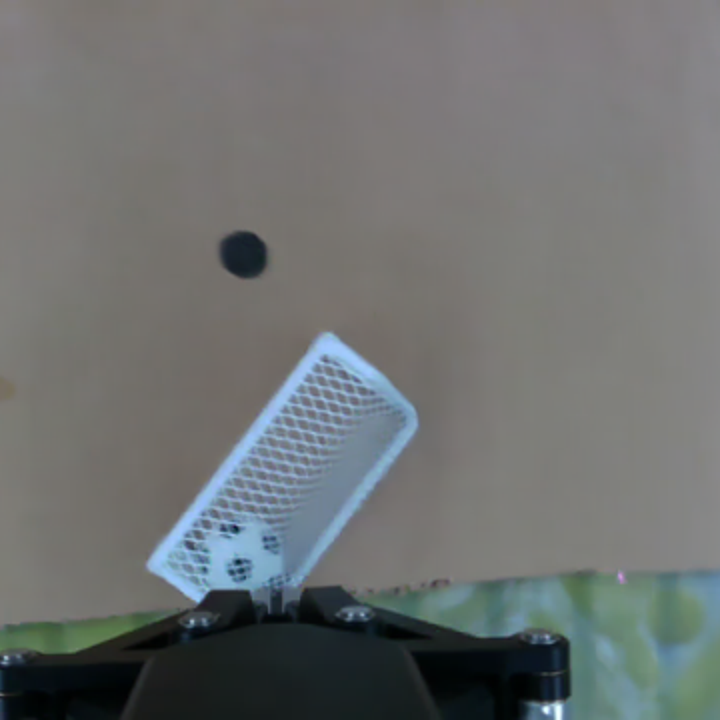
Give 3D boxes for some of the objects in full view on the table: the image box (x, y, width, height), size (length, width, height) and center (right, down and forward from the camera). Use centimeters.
- white mesh soccer goal: [148, 334, 270, 266]; [11.3, 6.3, 6.7]; [-2.6, 5.1, 37.2] cm

